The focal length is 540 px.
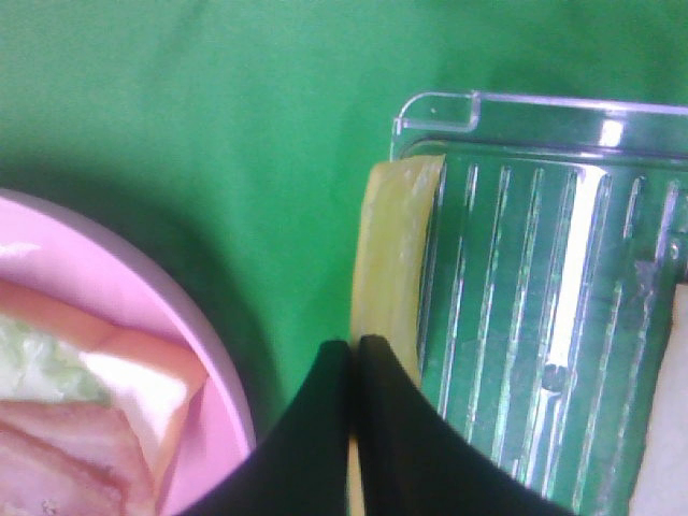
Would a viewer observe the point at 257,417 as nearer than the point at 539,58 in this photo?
No

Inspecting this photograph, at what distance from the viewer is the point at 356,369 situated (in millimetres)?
105

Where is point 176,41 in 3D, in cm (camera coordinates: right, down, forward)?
(-6.0, -7.0, 19.3)

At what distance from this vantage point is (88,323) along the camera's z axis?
20.1 centimetres

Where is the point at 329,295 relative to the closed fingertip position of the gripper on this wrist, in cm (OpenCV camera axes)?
(-0.6, -1.0, 8.5)

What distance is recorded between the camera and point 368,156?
194 millimetres

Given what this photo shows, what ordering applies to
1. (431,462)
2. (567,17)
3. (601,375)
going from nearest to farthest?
(431,462) → (567,17) → (601,375)

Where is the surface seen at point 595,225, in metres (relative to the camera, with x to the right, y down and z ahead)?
(0.089, -0.005, 0.192)

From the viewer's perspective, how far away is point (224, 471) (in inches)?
8.46

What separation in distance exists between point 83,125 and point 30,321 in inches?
2.90

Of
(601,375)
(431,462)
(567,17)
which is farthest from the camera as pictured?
(601,375)

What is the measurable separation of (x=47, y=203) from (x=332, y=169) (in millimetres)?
99

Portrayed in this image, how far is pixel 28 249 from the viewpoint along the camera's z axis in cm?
20.2

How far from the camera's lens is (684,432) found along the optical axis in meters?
0.176

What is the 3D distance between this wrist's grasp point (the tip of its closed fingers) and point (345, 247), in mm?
86

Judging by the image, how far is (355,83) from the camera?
190 millimetres

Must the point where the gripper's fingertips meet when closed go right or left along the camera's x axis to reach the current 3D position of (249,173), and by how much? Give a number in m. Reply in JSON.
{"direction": "left", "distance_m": 0.035}

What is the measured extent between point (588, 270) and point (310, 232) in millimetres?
102

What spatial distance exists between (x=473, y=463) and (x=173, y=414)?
152mm

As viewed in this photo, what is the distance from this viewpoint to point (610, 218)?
191 mm

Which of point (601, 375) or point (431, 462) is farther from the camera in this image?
point (601, 375)

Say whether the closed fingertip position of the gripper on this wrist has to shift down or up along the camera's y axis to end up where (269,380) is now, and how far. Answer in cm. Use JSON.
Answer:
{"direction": "down", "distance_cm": 2.5}

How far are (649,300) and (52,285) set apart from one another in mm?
220

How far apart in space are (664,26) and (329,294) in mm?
146

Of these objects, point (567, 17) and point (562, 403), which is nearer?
point (567, 17)

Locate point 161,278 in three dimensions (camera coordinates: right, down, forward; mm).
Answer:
(-62, 14, 183)

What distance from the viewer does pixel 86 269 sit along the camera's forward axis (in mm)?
201
